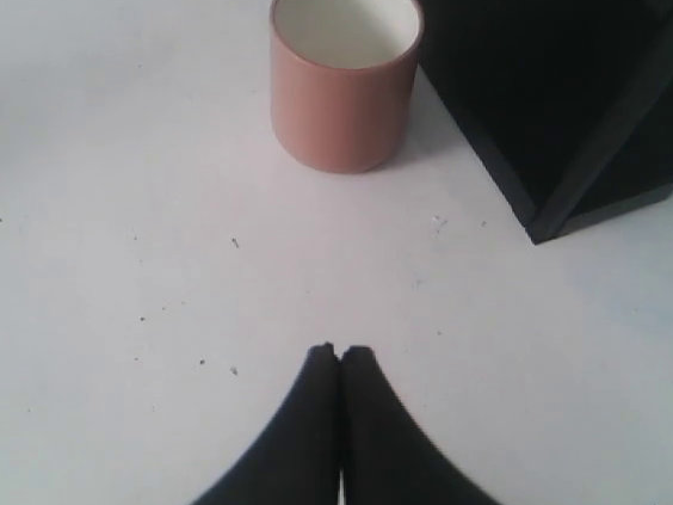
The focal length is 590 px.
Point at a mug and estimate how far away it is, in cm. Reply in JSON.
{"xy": [346, 29], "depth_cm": 35.3}
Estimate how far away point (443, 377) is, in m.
0.302
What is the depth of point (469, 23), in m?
0.424
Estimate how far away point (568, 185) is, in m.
0.305
